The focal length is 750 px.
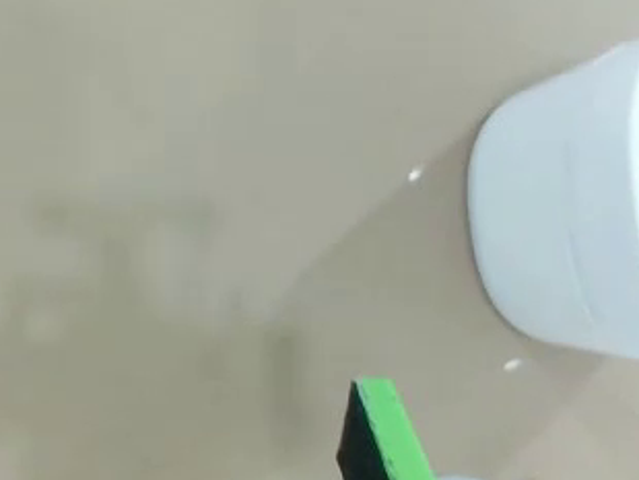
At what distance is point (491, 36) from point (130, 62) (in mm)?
185

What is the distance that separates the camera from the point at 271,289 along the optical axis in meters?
0.35

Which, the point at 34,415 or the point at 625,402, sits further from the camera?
the point at 625,402

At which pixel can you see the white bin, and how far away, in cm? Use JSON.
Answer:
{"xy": [569, 229], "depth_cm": 28.5}

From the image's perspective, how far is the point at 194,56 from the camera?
1.111ft

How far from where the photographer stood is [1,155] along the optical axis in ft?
1.04

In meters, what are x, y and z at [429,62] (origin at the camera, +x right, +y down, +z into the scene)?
(0.057, -0.088, 0.367)

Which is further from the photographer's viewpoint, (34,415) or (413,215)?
(413,215)

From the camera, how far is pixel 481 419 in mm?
372

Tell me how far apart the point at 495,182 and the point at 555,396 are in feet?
0.41

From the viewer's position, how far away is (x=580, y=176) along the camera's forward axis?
0.28 m

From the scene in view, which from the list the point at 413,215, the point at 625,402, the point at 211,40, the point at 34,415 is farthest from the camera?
the point at 625,402

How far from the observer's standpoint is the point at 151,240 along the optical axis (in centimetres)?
33.3

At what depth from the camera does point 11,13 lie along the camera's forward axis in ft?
1.04

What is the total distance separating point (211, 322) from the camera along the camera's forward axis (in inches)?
13.35

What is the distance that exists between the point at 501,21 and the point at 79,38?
0.708 ft

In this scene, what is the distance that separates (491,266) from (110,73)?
0.660ft

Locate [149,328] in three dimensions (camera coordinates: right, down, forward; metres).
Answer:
(-0.076, 0.041, 0.332)
